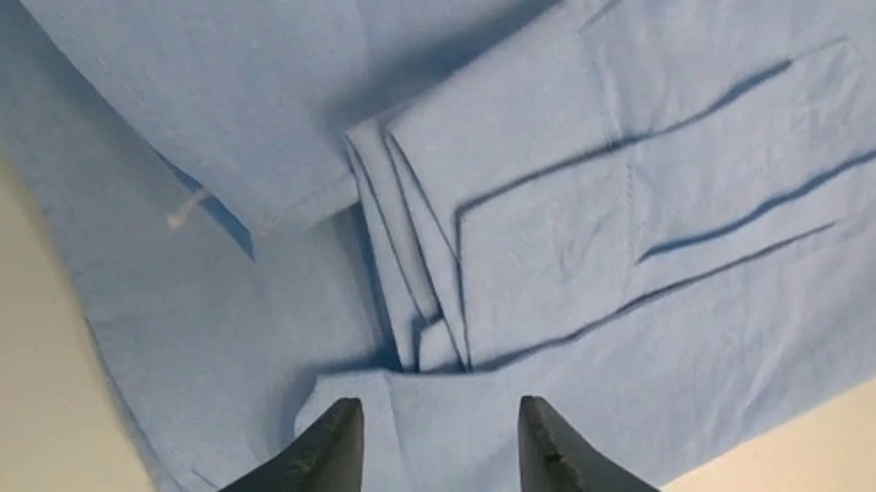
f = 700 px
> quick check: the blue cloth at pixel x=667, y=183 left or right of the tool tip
Right
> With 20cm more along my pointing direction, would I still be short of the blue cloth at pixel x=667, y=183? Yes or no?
No
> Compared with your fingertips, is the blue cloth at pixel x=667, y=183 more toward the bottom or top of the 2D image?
Top
